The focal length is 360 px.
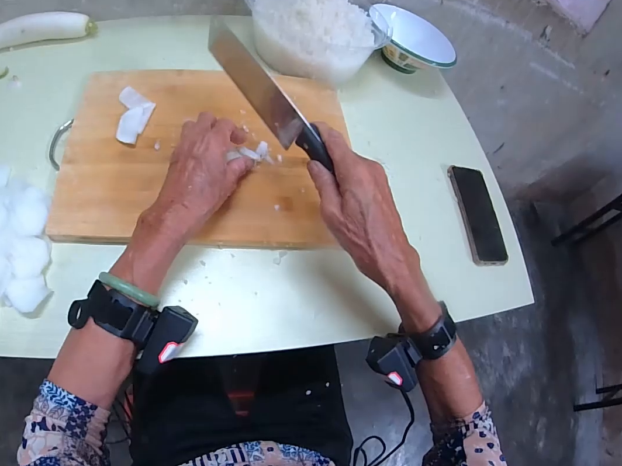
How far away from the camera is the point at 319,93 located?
519 mm

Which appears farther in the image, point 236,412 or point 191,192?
point 236,412

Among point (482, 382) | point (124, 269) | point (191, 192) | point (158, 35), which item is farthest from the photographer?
point (482, 382)

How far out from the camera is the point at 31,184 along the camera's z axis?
1.111 feet

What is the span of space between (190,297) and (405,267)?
8.62 inches

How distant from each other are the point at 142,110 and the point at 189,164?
0.155 m

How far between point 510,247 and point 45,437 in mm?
675

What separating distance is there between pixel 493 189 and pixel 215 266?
1.615 ft

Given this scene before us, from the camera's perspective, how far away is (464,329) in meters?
1.460

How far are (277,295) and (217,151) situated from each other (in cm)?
16.8

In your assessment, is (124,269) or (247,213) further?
(247,213)

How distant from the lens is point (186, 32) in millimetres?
528

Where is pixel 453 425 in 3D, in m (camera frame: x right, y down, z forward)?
(0.177, 0.209, 0.348)

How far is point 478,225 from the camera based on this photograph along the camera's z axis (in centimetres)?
53.1

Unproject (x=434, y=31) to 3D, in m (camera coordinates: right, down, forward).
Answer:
(0.281, -0.403, 0.630)

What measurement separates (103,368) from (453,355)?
0.341m

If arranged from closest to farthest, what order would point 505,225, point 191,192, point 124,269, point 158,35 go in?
point 124,269
point 191,192
point 158,35
point 505,225

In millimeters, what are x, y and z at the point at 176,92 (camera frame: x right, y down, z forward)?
(-174, -196, 441)

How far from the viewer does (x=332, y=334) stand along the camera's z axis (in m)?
0.397

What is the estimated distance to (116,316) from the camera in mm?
275

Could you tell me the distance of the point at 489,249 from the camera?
519 millimetres

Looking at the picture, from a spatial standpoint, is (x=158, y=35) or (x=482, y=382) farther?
(x=482, y=382)

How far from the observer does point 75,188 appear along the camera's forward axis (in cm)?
34.1
